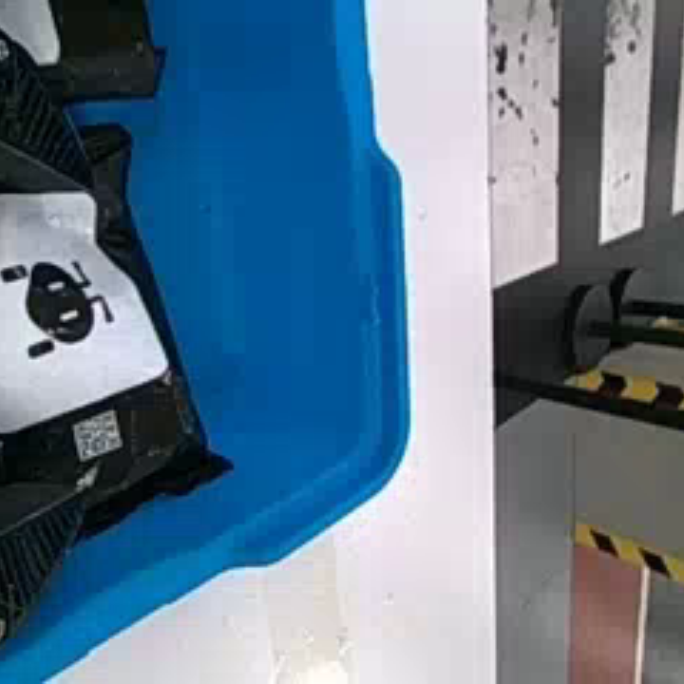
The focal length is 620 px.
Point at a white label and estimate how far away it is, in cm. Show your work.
Location: (47, 309)
Opposite edges: (6, 197), (84, 405)
Size in pixels = √((84 − 6)² + (405 − 197)²) = 222 px
Real size ≈ 6.3 cm
Distance from the camera = focal length × real size ÷ size in pixels = 620 × 6.3 ÷ 222 = 17.6 cm
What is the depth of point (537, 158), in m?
1.875
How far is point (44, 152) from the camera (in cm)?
15.6
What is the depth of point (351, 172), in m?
0.207
